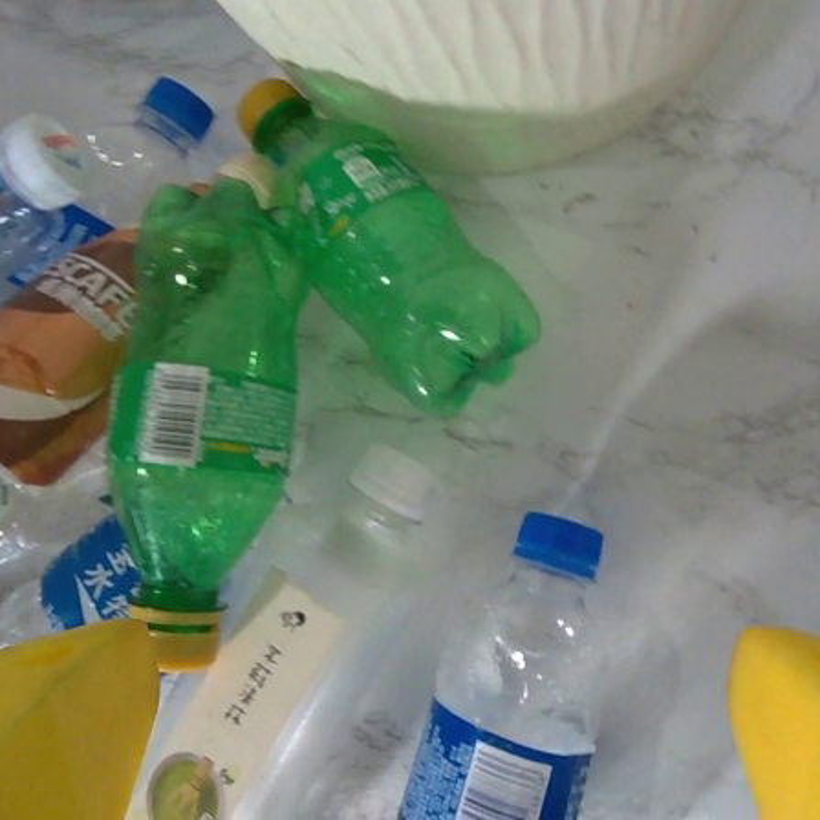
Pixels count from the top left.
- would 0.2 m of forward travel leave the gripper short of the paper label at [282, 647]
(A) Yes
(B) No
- (B) No
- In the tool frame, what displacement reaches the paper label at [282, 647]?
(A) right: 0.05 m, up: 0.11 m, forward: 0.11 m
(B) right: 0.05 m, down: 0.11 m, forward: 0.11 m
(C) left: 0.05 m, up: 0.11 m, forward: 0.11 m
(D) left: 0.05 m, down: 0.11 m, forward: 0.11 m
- (D) left: 0.05 m, down: 0.11 m, forward: 0.11 m
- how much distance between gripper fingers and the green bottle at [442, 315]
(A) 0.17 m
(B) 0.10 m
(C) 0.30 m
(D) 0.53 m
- (A) 0.17 m
